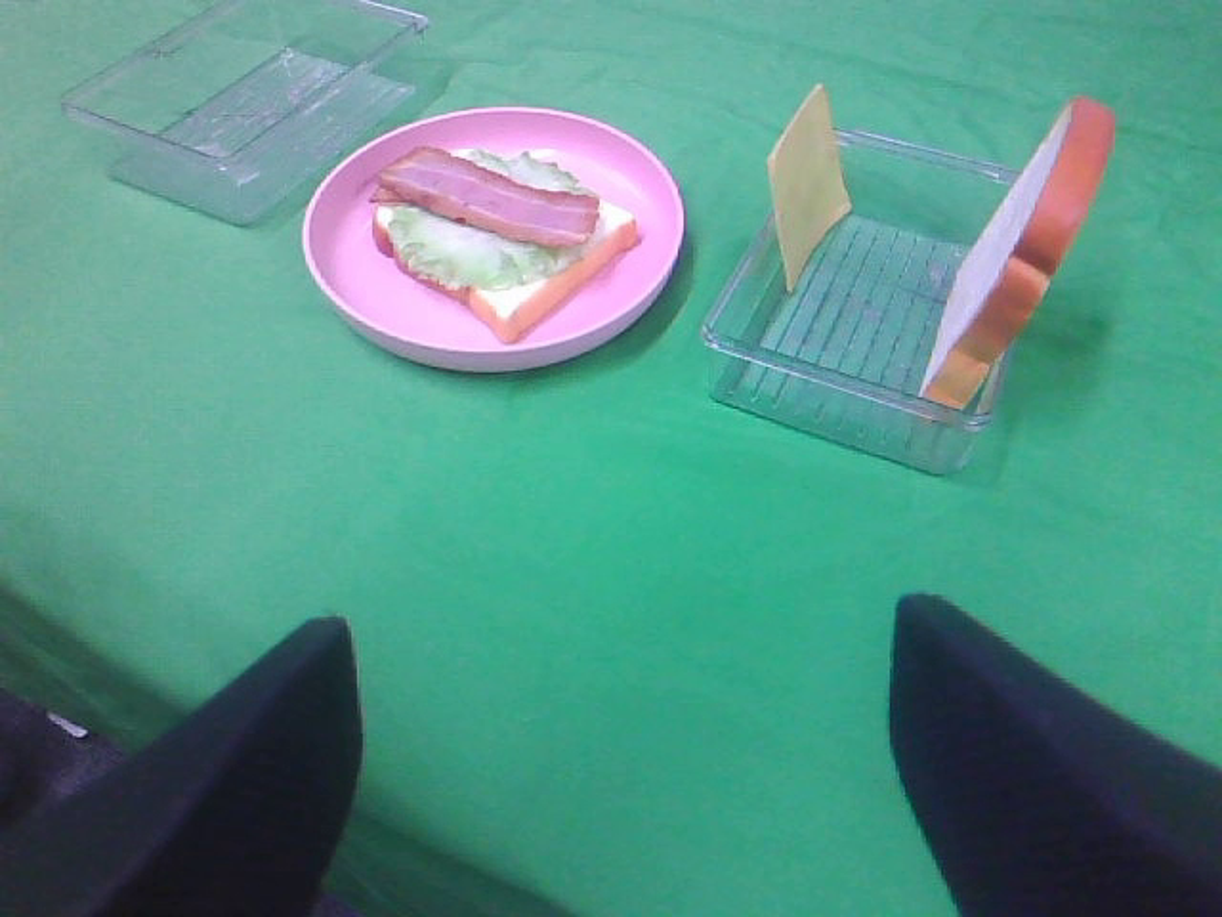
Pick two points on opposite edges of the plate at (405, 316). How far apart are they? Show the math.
Physical size ≈ 20.2 cm
Edge pixels: (302, 239), (680, 239)
Apparent size = 680 − 302 = 378 px
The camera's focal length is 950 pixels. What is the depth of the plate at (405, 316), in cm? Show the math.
Distance = focal length × physical size / apparent size = 950 × 20.2 / 378 = 50.8 cm
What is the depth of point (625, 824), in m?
0.34
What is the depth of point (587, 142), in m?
0.58
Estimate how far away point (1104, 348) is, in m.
0.50
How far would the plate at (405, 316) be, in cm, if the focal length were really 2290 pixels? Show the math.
Distance = focal length × physical size / apparent size = 2290 × 20.2 / 378 = 122.4 cm
